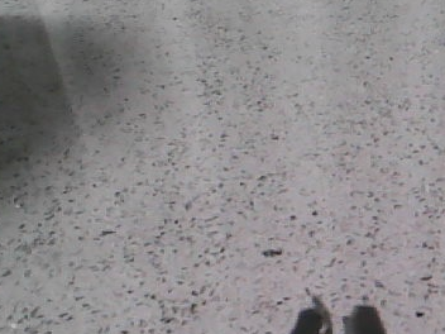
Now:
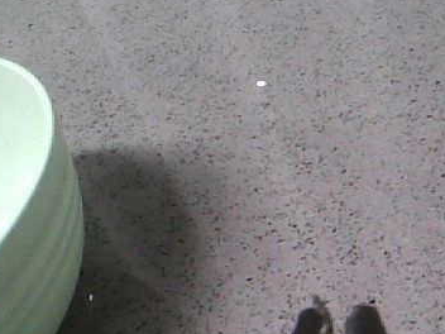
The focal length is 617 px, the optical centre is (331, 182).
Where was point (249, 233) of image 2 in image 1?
[151, 83]
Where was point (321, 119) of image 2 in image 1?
[249, 12]
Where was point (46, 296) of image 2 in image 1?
out of view
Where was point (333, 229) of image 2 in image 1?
[243, 85]
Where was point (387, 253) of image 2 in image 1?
[298, 105]
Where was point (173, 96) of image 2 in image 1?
out of view
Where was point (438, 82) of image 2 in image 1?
out of view
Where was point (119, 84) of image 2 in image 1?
out of view
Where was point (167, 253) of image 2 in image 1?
[54, 90]
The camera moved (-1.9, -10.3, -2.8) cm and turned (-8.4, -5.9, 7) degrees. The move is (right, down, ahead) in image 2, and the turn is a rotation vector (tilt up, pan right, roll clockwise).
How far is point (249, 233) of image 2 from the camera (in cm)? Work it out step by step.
In image 1: (151, 83)
Lens distortion: small
Corrected for the turn = (151, 83) rotated by (8.4, 5.9, -7) degrees = (197, 11)
Shift in y = 11 − 233 = -222 px
Pixels from centre = 11 − 182 = -171 px
Depth = (focal length × move down − pixels from centre × move ahead) / shift = (617 × (-10.3) − (-171) × (-2.8)) / (-222) = (-6355.1 − 478.8) / (-222) = -6833.9 / (-222) = 30.8 cm
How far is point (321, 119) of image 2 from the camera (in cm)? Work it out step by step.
In image 1: (249, 12)
Lens distortion: small
Corrected for the turn = (249, 12) rotated by (8.4, 5.9, -7) degrees = (284, -80)
Shift in y = -80 − 119 = -199 px
Pixels from centre = -80 − 182 = -262 px
Depth = (focal length × move down − pixels from centre × move ahead) / shift = (617 × (-10.3) − (-262) × (-2.8)) / (-199) = (-6355.1 − 733.6) / (-199) = -7088.7 / (-199) = 35.6 cm
